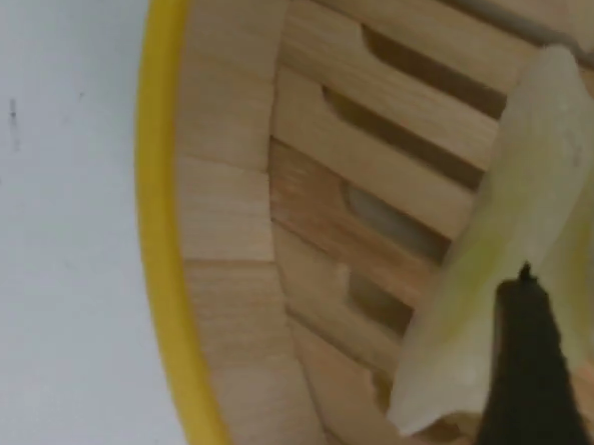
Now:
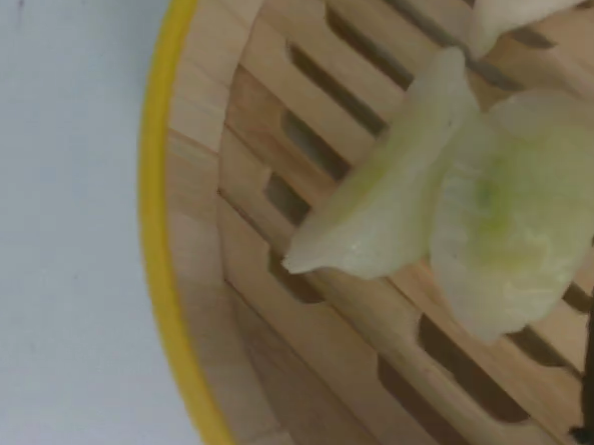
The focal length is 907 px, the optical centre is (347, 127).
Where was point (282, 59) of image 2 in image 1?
[323, 114]
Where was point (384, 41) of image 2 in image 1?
[450, 55]
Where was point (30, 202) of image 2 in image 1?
[76, 351]
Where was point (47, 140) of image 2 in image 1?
[79, 270]
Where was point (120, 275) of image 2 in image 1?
hidden
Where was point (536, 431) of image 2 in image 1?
out of view
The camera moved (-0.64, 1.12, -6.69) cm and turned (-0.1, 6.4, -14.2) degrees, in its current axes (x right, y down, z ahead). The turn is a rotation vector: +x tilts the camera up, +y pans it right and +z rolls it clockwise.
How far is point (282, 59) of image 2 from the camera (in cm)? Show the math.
In image 1: (323, 114)
Lens distortion: small
Without the rotation = (323, 114) rotated by (0.1, -6.4, 14.2) degrees = (226, 94)
Disparity in x = 226 − 282 = -56 px
Pixels from centre = 226 − 347 = -121 px
Depth = (focal length × move right − pixels from centre × move ahead) / disparity = (907 × (-0.64) − (-121) × (-6.69)) / (-56) = (-580.48 − 809.49) / (-56) = -1389.97 / (-56) = 24.8 cm
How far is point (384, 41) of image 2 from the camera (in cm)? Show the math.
In image 1: (450, 55)
Lens distortion: small
Without the rotation = (450, 55) rotated by (0.1, -6.4, 14.2) degrees = (364, 69)
Disparity in y = 69 − 41 = 28 px
Pixels from centre = 69 − 127 = -58 px
Depth = (focal length × move down − pixels from centre × move ahead) / disparity = (907 × 1.12 − (-58) × (-6.69)) / 28 = (1015.84 − 388.02) / 28 = 627.82 / 28 = 22.4 cm
